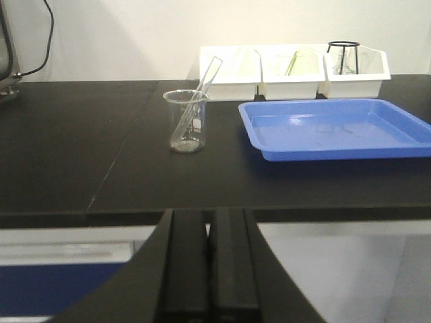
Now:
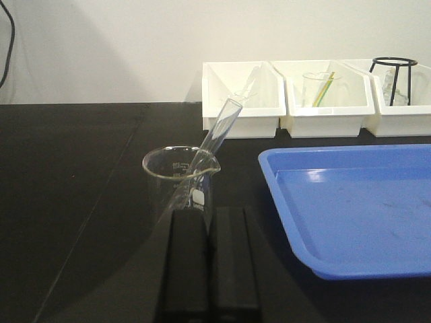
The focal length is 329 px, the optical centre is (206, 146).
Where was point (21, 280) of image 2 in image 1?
[93, 164]
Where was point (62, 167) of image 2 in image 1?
[101, 117]
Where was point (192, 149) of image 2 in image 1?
[193, 91]
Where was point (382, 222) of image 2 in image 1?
[313, 138]
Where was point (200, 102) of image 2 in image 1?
[199, 79]
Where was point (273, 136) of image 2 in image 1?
[253, 99]
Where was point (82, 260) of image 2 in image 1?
[127, 156]
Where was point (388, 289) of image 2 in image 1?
[306, 164]
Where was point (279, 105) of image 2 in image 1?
[256, 75]
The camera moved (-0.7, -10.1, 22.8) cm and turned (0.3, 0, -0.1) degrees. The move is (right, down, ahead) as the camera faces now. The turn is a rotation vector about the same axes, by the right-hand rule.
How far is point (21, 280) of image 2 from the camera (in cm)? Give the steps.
In image 1: (93, 164)
Lens distortion: small
Without the rotation = (93, 164) rotated by (-0.3, 0, 0.1) degrees = (93, 166)
Parallax in y = 166 − 280 = -114 px
Pixels from centre = 166 − 146 = 20 px
Depth = (focal length × move down − pixels from centre × move ahead) / parallax = (329 × (-10.1) − 20 × 22.8) / (-114) = (-3322.9 − 456) / (-114) = -3778.9 / (-114) = 33.1 cm
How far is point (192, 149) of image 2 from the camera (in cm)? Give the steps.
In image 1: (193, 91)
Lens distortion: small
Without the rotation = (193, 91) rotated by (-0.3, 0, 0.1) degrees = (193, 93)
Parallax in y = 93 − 149 = -56 px
Pixels from centre = 93 − 146 = -53 px
Depth = (focal length × move down − pixels from centre × move ahead) / parallax = (329 × (-10.1) − (-53) × 22.8) / (-56) = (-3322.9 − (-1208.4)) / (-56) = -2114.5 / (-56) = 37.8 cm
